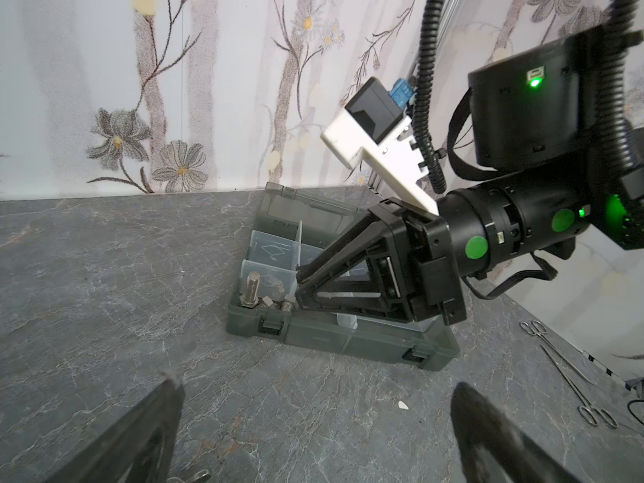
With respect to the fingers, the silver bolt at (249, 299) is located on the left.
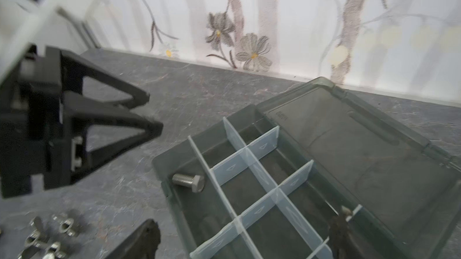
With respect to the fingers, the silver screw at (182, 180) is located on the left.
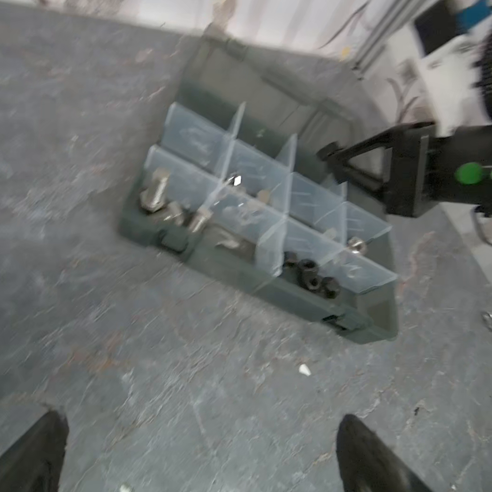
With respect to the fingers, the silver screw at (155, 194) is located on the left.
